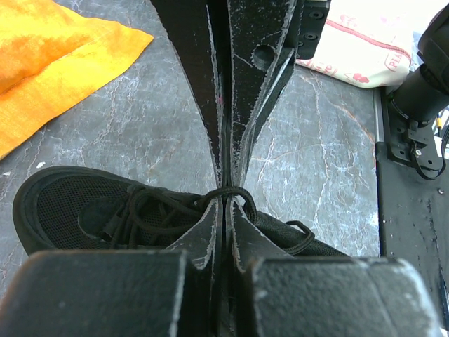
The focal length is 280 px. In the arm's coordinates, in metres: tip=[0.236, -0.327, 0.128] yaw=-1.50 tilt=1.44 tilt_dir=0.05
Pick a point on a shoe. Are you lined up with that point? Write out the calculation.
Shoe: pixel (67, 207)
Spot straight below the gripper: (225, 203)
Offset right in the picture ≈ -0.098 m
Offset up in the picture ≈ 0.011 m
Picture right, in the arm's axes = (cos(yaw), sin(yaw)) = (cos(-1.50), sin(-1.50)) = (0.071, -0.997)
Picture up, in the arm's axes = (-sin(yaw), cos(yaw)) = (0.997, 0.071)
Move = offset right × picture right + offset up × picture up = -0.098 × (0.071, -0.997) + 0.011 × (0.997, 0.071) = (0.004, 0.098) m
Goal = tip + move = (0.236, -0.327) + (0.004, 0.098) = (0.240, -0.229) m
Length of the move = √(0.004² + 0.098²) = 0.098 m
Lined up (within 0.02 m)? 0.098 ≥ 0.02, so no
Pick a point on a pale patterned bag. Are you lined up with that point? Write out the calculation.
Pale patterned bag: pixel (363, 50)
Spot straight below the gripper: (225, 203)
Offset right in the picture ≈ 0.217 m
Offset up in the picture ≈ 0.301 m
Picture right, in the arm's axes = (cos(yaw), sin(yaw)) = (cos(-1.50), sin(-1.50)) = (0.071, -0.997)
Picture up, in the arm's axes = (-sin(yaw), cos(yaw)) = (0.997, 0.071)
Move = offset right × picture right + offset up × picture up = 0.217 × (0.071, -0.997) + 0.301 × (0.997, 0.071) = (0.316, -0.195) m
Goal = tip + move = (0.236, -0.327) + (0.316, -0.195) = (0.552, -0.522) m
Length of the move = √(0.316² + (-0.195)²) = 0.371 m
Lined up (within 0.02 m)? 0.371 ≥ 0.02, so no
